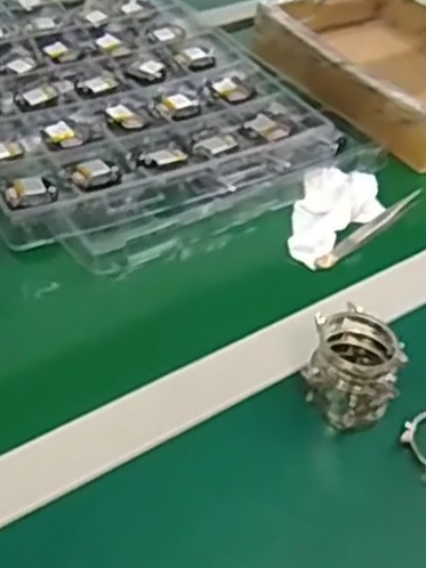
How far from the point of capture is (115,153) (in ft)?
2.226

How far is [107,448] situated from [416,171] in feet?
1.317

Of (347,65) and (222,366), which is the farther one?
(347,65)

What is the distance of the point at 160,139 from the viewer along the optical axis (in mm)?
697

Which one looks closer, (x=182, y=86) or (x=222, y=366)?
(x=222, y=366)

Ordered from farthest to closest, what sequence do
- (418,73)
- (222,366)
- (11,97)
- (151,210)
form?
(418,73), (11,97), (151,210), (222,366)

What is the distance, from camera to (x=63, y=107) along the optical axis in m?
0.732

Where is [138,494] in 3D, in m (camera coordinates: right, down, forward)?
(-0.041, 0.116, 0.451)

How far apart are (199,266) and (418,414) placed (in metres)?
0.625

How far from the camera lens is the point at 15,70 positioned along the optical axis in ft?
2.504

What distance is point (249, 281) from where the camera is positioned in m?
1.124

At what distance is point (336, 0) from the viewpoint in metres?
0.889

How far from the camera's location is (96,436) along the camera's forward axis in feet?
1.565

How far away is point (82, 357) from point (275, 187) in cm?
49.0

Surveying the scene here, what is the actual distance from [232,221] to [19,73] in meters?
0.276

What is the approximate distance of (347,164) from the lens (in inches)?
28.36

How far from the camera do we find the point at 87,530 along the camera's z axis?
0.436 meters

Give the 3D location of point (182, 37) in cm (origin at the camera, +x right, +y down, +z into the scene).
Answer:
(-3.2, -26.3, 84.1)

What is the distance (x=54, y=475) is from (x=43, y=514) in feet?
0.077

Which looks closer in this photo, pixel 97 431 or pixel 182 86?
pixel 97 431

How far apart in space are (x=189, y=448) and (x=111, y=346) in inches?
24.53

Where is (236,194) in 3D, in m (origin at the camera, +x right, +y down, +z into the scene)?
(0.020, -0.074, 0.660)

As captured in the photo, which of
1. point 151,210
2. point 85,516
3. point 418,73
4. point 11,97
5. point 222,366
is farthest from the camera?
point 418,73
